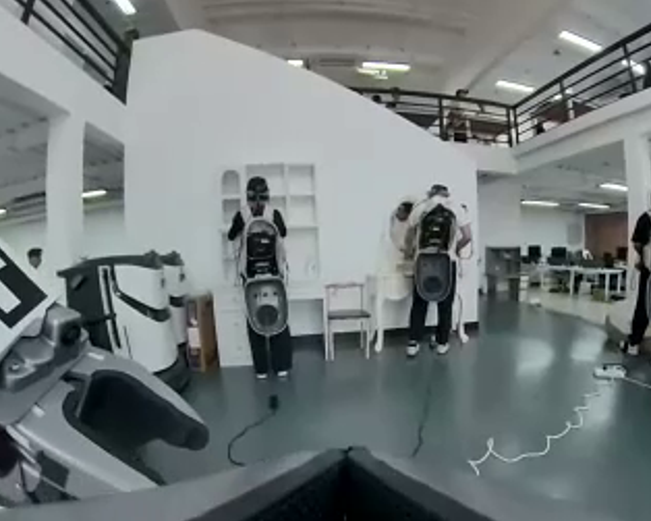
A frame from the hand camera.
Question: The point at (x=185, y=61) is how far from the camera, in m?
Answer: I'd say 3.035 m.

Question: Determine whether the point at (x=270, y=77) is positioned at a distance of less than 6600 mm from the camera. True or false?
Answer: true

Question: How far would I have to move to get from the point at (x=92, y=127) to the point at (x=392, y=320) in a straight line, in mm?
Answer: I'd say 3618 mm.

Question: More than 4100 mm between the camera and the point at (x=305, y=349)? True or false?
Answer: false

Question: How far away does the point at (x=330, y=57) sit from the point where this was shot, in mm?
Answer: Close to 6864 mm.

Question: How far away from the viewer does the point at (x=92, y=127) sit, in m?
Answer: I'd say 2.517 m.

